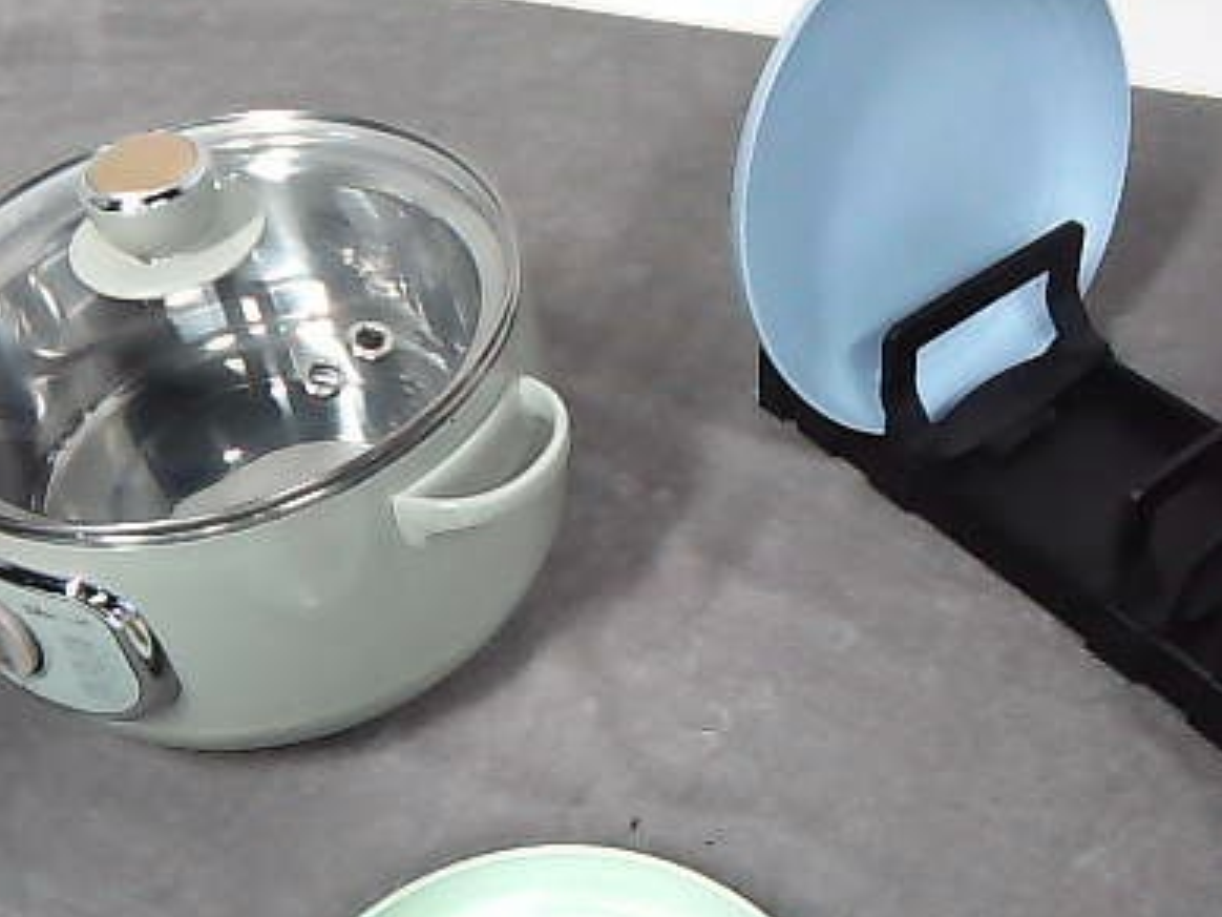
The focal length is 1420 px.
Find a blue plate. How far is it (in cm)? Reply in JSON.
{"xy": [936, 118], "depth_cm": 57.9}
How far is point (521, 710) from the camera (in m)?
0.560
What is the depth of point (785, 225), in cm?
55.6
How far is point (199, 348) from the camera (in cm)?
62.2
